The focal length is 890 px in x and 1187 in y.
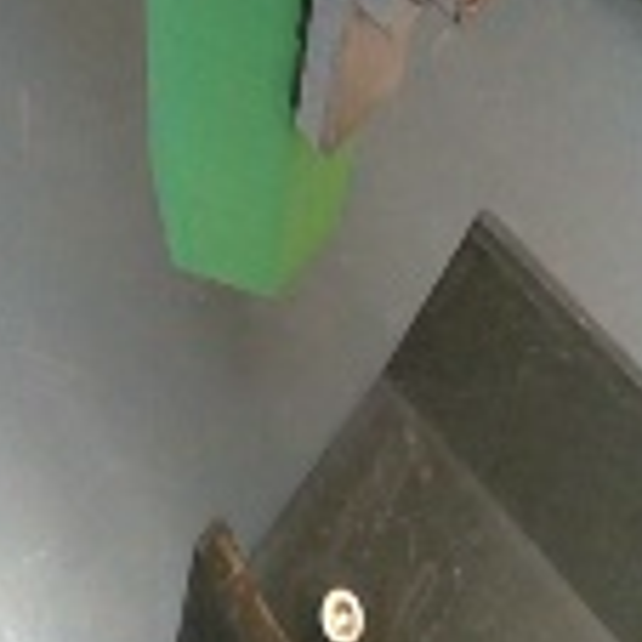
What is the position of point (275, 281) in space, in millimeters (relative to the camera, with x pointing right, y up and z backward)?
(-10, 6, -186)

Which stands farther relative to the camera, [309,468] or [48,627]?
[309,468]

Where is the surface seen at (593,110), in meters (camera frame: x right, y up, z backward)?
(0.084, 0.050, -0.287)

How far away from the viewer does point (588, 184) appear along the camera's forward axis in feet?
0.907

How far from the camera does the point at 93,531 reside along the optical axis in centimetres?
21.4

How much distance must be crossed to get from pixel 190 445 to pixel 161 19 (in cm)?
10.0

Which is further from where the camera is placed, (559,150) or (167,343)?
(559,150)

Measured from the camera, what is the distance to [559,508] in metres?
0.224

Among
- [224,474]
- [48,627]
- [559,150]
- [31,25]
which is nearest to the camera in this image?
[48,627]

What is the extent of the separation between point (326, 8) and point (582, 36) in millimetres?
189

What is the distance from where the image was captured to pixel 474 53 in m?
0.286

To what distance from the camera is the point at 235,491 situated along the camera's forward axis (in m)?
0.224

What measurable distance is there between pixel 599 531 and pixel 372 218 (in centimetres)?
8.4

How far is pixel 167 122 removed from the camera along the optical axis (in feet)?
0.531

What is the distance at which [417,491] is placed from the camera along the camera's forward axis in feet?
0.742

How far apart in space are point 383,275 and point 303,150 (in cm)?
9.3

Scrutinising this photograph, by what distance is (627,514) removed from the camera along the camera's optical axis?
218mm

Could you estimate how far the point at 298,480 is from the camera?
228mm

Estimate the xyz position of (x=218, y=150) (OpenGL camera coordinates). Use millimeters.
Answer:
(-19, 24, -162)

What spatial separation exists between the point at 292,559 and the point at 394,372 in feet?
0.148

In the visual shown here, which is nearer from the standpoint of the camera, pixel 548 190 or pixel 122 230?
pixel 122 230

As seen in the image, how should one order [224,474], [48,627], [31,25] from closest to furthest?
1. [48,627]
2. [224,474]
3. [31,25]

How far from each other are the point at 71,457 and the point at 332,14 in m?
0.123
